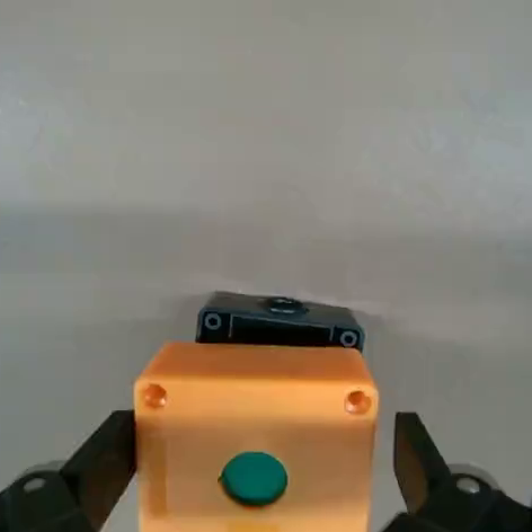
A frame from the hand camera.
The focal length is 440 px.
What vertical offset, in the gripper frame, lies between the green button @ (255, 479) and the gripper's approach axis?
down: 1.0 cm
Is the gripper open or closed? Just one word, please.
Open
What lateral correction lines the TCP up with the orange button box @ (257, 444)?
left: 0.2 cm
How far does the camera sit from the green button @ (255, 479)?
13.5 cm
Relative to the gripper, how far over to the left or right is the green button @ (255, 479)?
left: 0.3 cm
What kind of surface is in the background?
A plain, pale grey surface
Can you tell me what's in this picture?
An orange box with a round green button sits between two black gripper fingers, with a black part behind it, over a plain pale grey surface.
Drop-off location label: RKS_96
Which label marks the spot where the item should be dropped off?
RKS_96
